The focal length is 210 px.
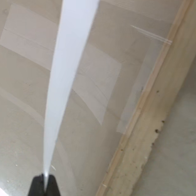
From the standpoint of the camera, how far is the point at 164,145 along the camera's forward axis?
0.576 ft

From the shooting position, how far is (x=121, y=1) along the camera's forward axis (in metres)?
0.180

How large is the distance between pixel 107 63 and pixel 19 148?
112 millimetres

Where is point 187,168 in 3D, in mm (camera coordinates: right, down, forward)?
(59, 44, 173)

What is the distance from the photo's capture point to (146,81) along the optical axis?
177mm

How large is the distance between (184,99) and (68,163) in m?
0.103

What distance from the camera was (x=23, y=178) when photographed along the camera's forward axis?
7.66 inches

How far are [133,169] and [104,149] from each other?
2.8 centimetres

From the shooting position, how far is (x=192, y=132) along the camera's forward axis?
173 millimetres

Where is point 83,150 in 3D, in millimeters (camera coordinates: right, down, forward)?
(-15, 41, 185)

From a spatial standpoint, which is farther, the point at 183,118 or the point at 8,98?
the point at 8,98

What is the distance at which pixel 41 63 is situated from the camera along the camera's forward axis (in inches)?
7.56

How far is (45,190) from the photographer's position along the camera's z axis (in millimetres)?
84

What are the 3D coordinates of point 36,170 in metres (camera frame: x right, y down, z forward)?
(-0.057, 0.063, 0.192)

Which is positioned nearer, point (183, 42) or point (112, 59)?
point (183, 42)

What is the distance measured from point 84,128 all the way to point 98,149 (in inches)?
0.77

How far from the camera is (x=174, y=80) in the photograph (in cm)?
15.9

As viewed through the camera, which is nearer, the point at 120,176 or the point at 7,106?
the point at 120,176

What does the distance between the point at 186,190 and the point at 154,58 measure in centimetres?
9.0

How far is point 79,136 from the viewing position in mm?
186

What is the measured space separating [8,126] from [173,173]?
0.471ft
